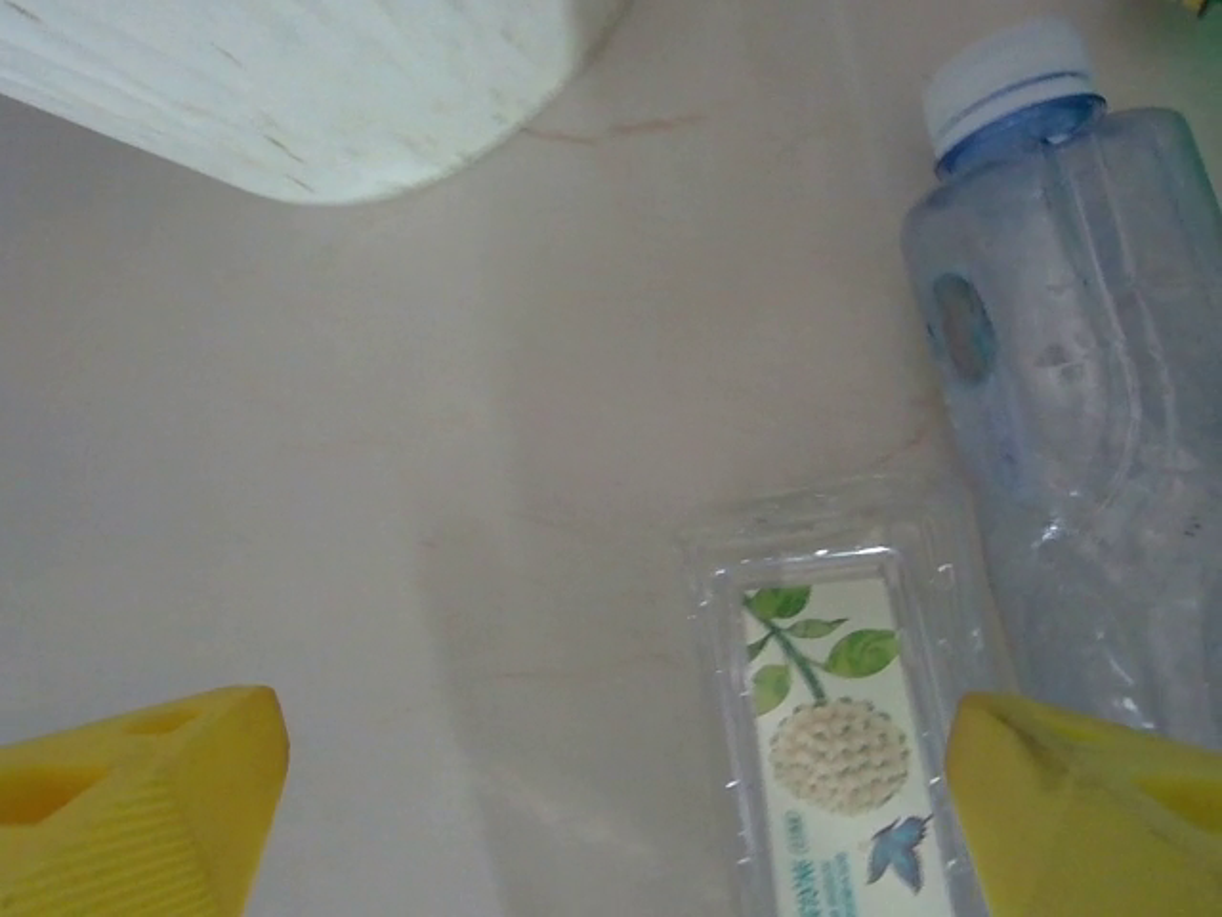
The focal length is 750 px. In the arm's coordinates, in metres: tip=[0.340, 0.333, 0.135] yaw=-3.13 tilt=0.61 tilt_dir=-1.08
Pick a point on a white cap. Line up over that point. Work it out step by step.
White cap: pixel (1028, 65)
Going straight down, the gripper lands at: (746, 612)
Offset right in the picture ≈ 0.063 m
Offset up in the picture ≈ 0.116 m
Picture right, in the arm's axes = (cos(yaw), sin(yaw)) = (cos(-3.13), sin(-3.13)) = (-1.000, -0.012)
Picture up, in the arm's axes = (-sin(yaw), cos(yaw)) = (0.012, -1.000)
Move = offset right * picture right + offset up * picture up = 0.063 * (-1.000, -0.012) + 0.116 * (0.012, -1.000) = (-0.062, -0.117) m
New position = tip + move = (0.340, 0.333) + (-0.062, -0.117) = (0.278, 0.216) m
Length of the move = sqrt((-0.062)^2 + (-0.117)^2) = 0.132 m
Lined up to begin with (within 0.02 m)? 0.132 >= 0.02, so no
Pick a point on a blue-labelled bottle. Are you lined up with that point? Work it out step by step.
Blue-labelled bottle: pixel (1062, 249)
Going straight down, the gripper lands at: (746, 612)
Offset right in the picture ≈ 0.068 m
Offset up in the picture ≈ 0.077 m
Picture right, in the arm's axes = (cos(yaw), sin(yaw)) = (cos(-3.13), sin(-3.13)) = (-1.000, -0.012)
Picture up, in the arm's axes = (-sin(yaw), cos(yaw)) = (0.012, -1.000)
Move = offset right * picture right + offset up * picture up = 0.068 * (-1.000, -0.012) + 0.077 * (0.012, -1.000) = (-0.067, -0.078) m
New position = tip + move = (0.340, 0.333) + (-0.067, -0.078) = (0.273, 0.255) m
Length of the move = sqrt((-0.067)^2 + (-0.078)^2) = 0.103 m
Lined up (within 0.02 m)? 0.103 >= 0.02, so no
